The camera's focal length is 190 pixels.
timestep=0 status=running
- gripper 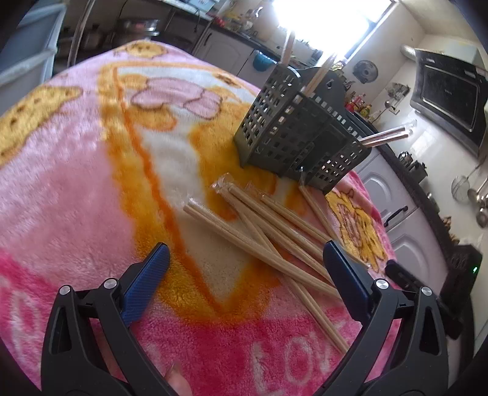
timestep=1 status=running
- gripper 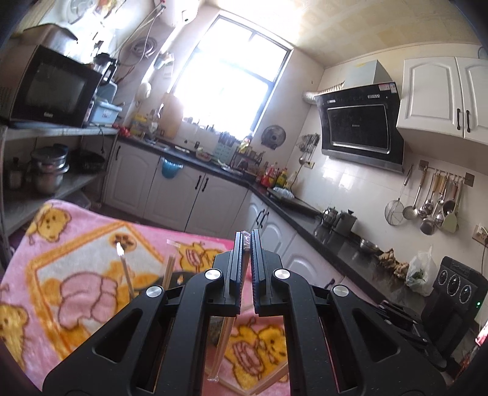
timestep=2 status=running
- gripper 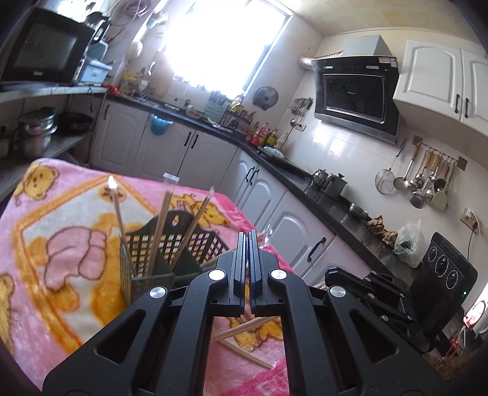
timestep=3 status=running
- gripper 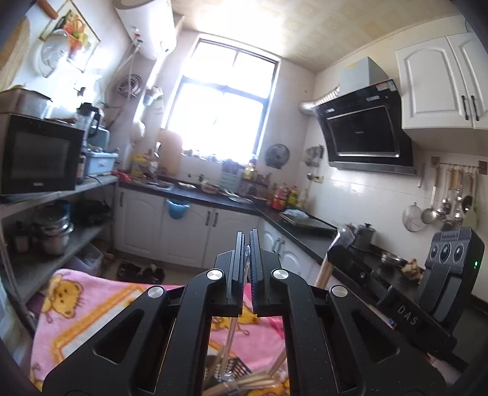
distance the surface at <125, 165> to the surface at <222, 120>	47 inches
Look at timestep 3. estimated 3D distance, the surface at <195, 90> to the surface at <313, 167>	65 inches
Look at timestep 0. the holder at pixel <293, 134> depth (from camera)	8 inches
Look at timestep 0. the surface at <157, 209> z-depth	5 inches
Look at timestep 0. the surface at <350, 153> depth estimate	9 inches
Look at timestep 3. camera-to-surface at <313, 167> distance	77 inches
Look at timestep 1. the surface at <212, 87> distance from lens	77 inches
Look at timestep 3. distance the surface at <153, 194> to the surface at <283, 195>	48 inches
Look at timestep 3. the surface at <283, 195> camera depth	74 inches
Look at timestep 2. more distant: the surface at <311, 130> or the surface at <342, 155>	The surface at <311, 130>
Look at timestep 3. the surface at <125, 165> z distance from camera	62 inches
